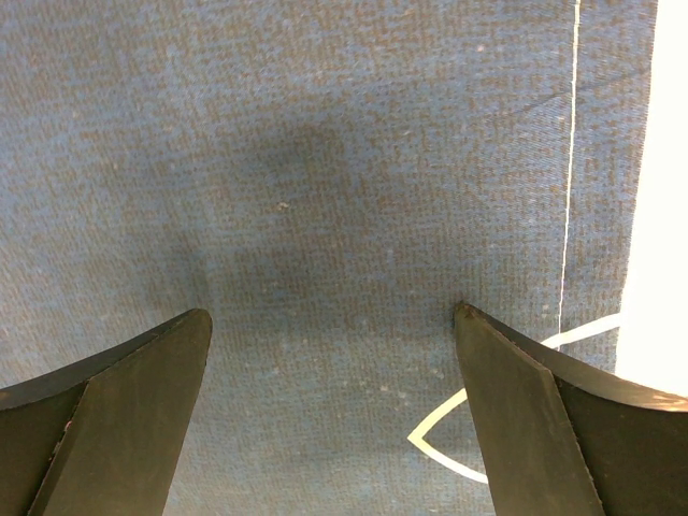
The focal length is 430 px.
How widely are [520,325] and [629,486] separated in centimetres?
9.4

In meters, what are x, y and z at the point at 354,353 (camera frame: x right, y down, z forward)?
(0.003, 0.033, 0.154)

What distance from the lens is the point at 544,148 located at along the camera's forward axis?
0.129 metres

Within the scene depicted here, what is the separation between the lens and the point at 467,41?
0.120 meters

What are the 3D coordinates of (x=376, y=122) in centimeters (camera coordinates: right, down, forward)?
(0.9, -4.3, 13.1)

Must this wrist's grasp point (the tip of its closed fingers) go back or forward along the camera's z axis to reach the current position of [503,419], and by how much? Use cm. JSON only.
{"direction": "back", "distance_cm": 4.5}

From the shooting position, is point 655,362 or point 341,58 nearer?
point 341,58

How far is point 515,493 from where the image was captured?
0.096 metres

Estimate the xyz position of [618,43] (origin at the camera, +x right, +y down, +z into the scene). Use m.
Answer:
(0.075, -0.060, 0.116)

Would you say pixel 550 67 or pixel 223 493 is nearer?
pixel 550 67

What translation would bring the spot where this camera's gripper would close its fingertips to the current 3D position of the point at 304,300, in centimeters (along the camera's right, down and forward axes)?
(-1.0, -0.5, 0.7)

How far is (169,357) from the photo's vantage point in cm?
11.5

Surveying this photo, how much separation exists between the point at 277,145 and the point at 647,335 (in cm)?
14.4

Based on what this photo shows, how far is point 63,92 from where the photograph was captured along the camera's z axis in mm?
137

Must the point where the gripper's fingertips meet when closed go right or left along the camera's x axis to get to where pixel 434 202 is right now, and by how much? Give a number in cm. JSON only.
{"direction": "right", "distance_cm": 3.4}

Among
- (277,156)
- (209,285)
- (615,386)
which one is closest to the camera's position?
(615,386)

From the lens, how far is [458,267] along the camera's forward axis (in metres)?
0.147

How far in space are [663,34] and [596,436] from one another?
0.368ft

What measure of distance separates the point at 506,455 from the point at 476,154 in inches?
3.36

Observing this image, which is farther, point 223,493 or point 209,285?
point 223,493

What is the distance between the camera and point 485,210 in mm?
138

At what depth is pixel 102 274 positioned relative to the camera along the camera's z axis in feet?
0.533

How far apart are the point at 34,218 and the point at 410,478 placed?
0.184 meters

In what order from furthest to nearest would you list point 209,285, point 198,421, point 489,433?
point 198,421 > point 209,285 > point 489,433

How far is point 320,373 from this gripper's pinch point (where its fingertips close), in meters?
0.028

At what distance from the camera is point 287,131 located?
13.5 centimetres

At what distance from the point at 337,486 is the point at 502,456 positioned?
115 millimetres
